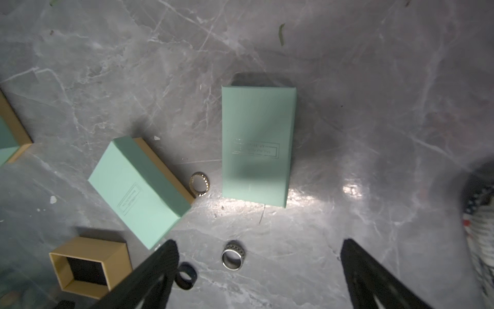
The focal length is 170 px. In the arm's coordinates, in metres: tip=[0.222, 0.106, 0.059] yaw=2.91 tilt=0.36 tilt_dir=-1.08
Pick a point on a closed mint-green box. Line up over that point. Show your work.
Closed mint-green box: pixel (138, 193)
Going straight down, the gripper lands at: (271, 201)
Error right in the picture ~ -0.105 m
Error up in the picture ~ 0.009 m
Picture right, in the arm's axes = (cos(yaw), sin(yaw)) = (cos(2.91), sin(2.91)) = (-0.973, 0.230)
Picture up, in the arm's axes = (-sin(yaw), cos(yaw)) = (-0.230, -0.973)
Move = error right * picture right + error up * picture up = -0.105 * (-0.973, 0.230) + 0.009 * (-0.230, -0.973) = (0.100, -0.033) m
Goal = tip + move = (0.222, 0.106) + (0.100, -0.033) = (0.322, 0.073) m
Length of the move = sqrt(0.100**2 + (-0.033)**2) = 0.105 m
Lined up to begin with (within 0.02 m)? 0.105 >= 0.02, so no
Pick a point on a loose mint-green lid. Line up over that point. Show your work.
Loose mint-green lid: pixel (257, 145)
Going straight down, the gripper lands at: (271, 201)
Error right in the picture ~ -0.008 m
Error up in the picture ~ 0.047 m
Picture right, in the arm's axes = (cos(yaw), sin(yaw)) = (cos(2.91), sin(2.91)) = (-0.973, 0.230)
Picture up, in the arm's axes = (-sin(yaw), cos(yaw)) = (-0.230, -0.973)
Move = error right * picture right + error up * picture up = -0.008 * (-0.973, 0.230) + 0.047 * (-0.230, -0.973) = (-0.003, -0.048) m
Goal = tip + move = (0.222, 0.106) + (-0.003, -0.048) = (0.219, 0.058) m
Length of the move = sqrt((-0.003)**2 + (-0.048)**2) = 0.048 m
Lined up to begin with (within 0.02 m)? 0.048 >= 0.02, so no
